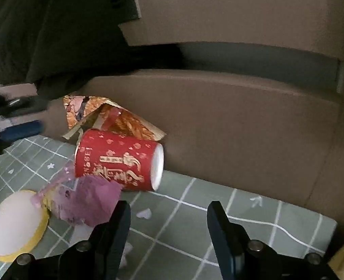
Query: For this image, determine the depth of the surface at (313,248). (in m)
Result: About 0.136 m.
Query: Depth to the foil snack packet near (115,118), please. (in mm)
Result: About 217 mm.
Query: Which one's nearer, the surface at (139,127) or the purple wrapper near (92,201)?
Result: The purple wrapper near (92,201).
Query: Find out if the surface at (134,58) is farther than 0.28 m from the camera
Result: No.
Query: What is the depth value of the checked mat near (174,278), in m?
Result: About 0.141 m.
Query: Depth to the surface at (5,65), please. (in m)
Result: About 0.323 m.
